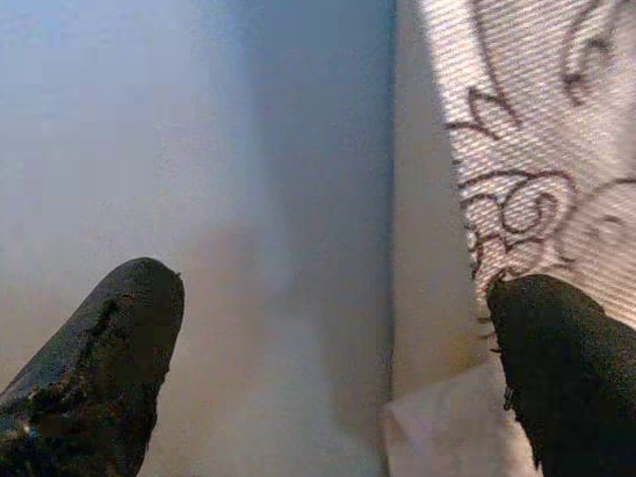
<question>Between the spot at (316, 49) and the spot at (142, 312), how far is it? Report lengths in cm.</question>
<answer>30 centimetres.</answer>
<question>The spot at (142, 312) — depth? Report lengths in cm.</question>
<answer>8 centimetres.</answer>
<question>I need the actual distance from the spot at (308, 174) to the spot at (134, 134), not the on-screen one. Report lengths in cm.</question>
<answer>14 centimetres.</answer>
